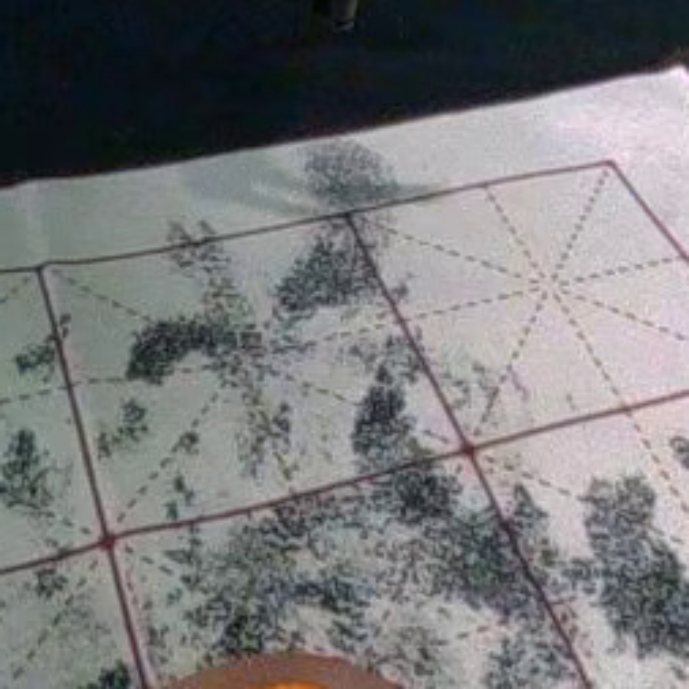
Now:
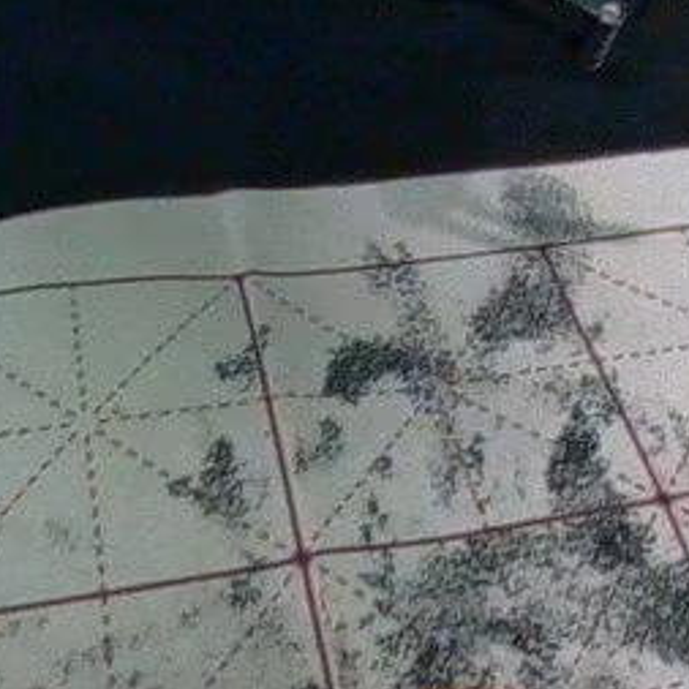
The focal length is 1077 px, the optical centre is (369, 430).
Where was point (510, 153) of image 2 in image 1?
[312, 124]
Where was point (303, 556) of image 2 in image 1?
[108, 539]
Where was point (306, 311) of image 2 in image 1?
[108, 297]
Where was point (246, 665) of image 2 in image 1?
[54, 653]
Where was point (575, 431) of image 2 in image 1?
[381, 392]
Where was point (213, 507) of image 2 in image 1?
[16, 500]
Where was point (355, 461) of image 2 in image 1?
[160, 441]
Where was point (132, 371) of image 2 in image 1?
out of view
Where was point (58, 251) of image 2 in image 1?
out of view
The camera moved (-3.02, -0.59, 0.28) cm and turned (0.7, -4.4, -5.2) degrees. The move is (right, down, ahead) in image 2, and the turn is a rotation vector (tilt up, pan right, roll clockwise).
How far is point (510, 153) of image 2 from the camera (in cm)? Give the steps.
Same point in image 1: (312, 124)
Lens distortion: small
With the camera's turn undone = (312, 124) rotated by (-0.7, 4.4, 5.2) degrees = (422, 138)
Shift in x = 422 - 510 = -88 px
Pixels from centre = 422 - 369 = 53 px
Depth = (focal length × move right - pixels from centre × move ahead) / shift = (1077 × (-3.02) - 53 × 0.28) / (-88) = (-3252.54 - 14.84) / (-88) = -3267.38 / (-88) = 37.1 cm
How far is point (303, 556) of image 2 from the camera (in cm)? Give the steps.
Same point in image 1: (108, 539)
Lens distortion: small
With the camera's turn undone = (108, 539) rotated by (-0.7, 4.4, 5.2) degrees = (185, 530)
Shift in x = 185 - 303 = -118 px
Pixels from centre = 185 - 369 = -184 px
Depth = (focal length × move right - pixels from centre × move ahead) / shift = (1077 × (-3.02) - (-184) × 0.28) / (-118) = (-3252.54 - (-51.52)) / (-118) = -3201.02 / (-118) = 27.1 cm
